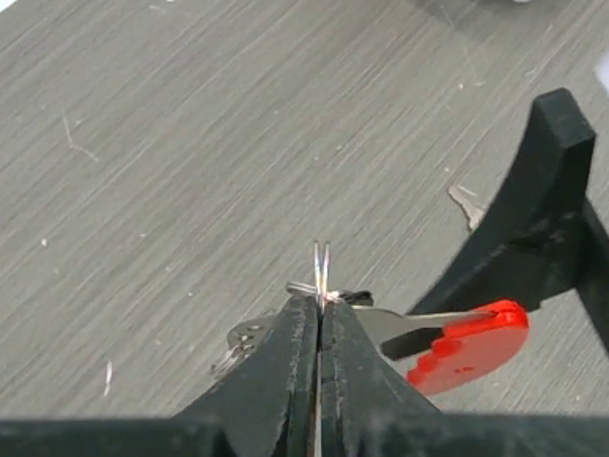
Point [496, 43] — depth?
62.0 centimeters.
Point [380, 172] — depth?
56.0 centimeters.
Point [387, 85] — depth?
59.8 centimeters.
